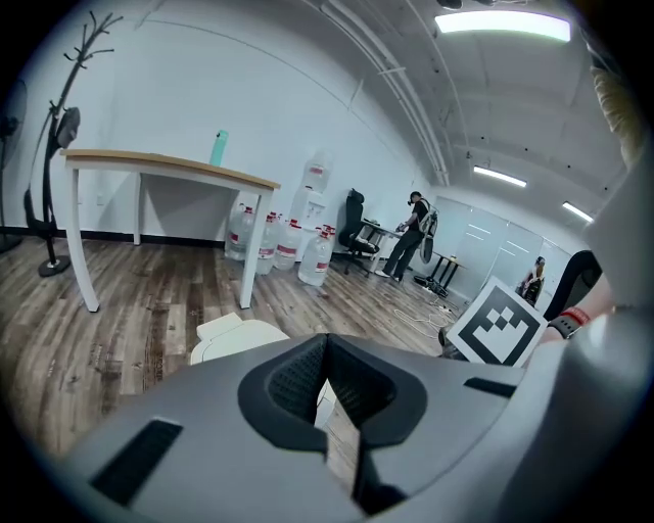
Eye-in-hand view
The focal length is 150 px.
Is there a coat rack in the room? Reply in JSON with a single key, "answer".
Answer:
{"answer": "yes"}
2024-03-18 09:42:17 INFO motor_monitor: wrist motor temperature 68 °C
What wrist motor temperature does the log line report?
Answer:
The log line reports a wrist motor temperature of 68 °C.
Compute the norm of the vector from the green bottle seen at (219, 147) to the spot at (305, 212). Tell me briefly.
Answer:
Just about 1.25 meters.
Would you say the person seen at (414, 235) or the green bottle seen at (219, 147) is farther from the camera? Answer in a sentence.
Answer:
The more distant is the person.
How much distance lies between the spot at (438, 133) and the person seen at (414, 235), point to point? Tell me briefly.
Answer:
Best guess: 3.38 meters.
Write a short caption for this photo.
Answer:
A wide-angle view past a gripper shows a bright office with a wooden-topped table and a wood-look floor.
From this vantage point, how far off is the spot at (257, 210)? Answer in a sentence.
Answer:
It's 0.75 meters away.
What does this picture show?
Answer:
It shows a white-walled room seen from behind a gripper, with a table, large water bottles on the floor, a coat stand, office chairs and people in the background.
